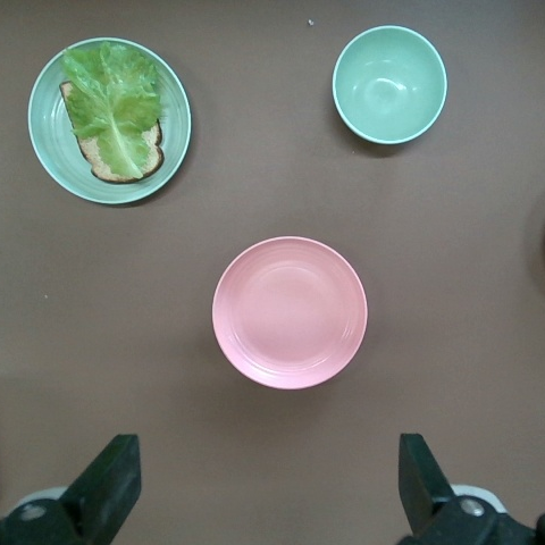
Q1. 8.2 centimeters wide hole, the green bowl seen at [390, 74] pass or not
A1. no

Q2. Any idea how wide the pink plate is, in centimetres? Use a full sentence.
A2. The span of the pink plate from edge to edge is 19.6 centimeters.

Q3. distance camera the green bowl seen at [390, 74]
Give it in centimetres. Use a full sentence.
A3. The depth at the green bowl seen at [390, 74] is 54.5 centimeters.

Q4. How far apart are the green bowl seen at [390, 74] and the pink plate seen at [288, 309] in real space, point to point, in centimetres? Use a full sentence.
A4. The estimated distance from the pink plate seen at [288, 309] to the green bowl seen at [390, 74] is 32.4 centimeters.

